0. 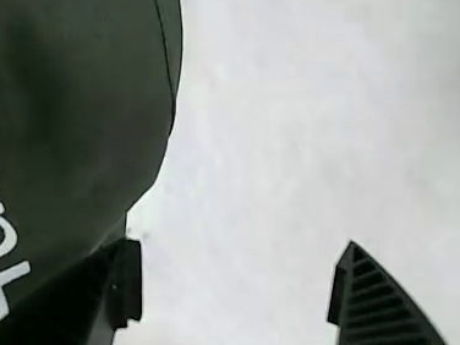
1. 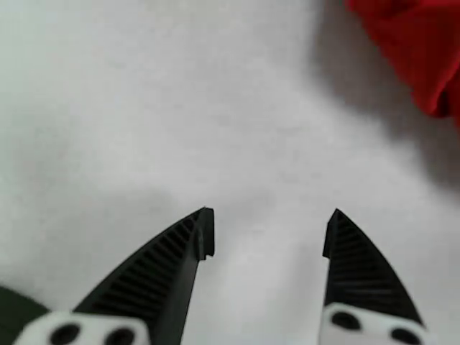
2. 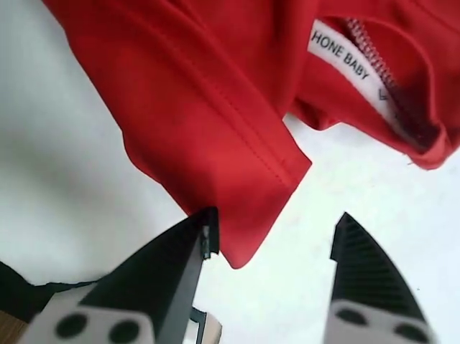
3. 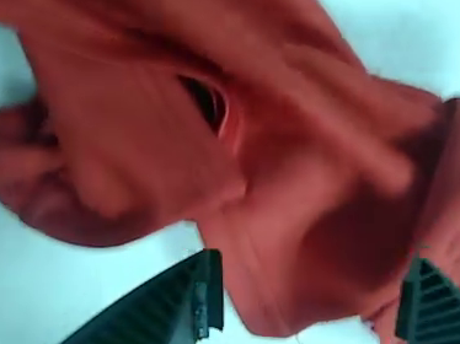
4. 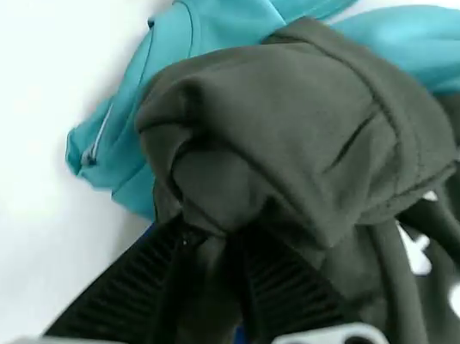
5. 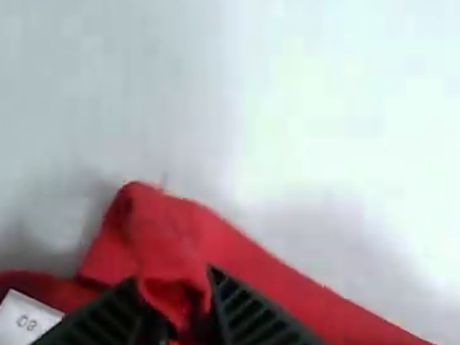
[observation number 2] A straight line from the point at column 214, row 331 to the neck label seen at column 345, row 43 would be 19.2 centimeters long.
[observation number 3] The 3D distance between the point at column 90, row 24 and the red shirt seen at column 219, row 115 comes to 6.0 centimeters.
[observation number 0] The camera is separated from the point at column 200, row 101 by 17.4 centimeters.
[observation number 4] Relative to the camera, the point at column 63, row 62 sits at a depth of 25.8 centimeters.
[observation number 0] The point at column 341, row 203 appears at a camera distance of 19.1 centimeters.
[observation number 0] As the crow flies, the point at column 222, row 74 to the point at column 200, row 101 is 1.1 centimeters.
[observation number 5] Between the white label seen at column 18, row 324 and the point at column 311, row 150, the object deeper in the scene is the point at column 311, row 150.
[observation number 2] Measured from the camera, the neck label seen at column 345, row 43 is 11.4 centimeters away.
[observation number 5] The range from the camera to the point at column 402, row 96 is 16.1 centimeters.
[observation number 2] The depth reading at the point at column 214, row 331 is 21.9 centimeters.
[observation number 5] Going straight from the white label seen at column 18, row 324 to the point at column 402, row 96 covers 11.6 centimeters.
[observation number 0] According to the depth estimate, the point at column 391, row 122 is 18.2 centimeters from the camera.
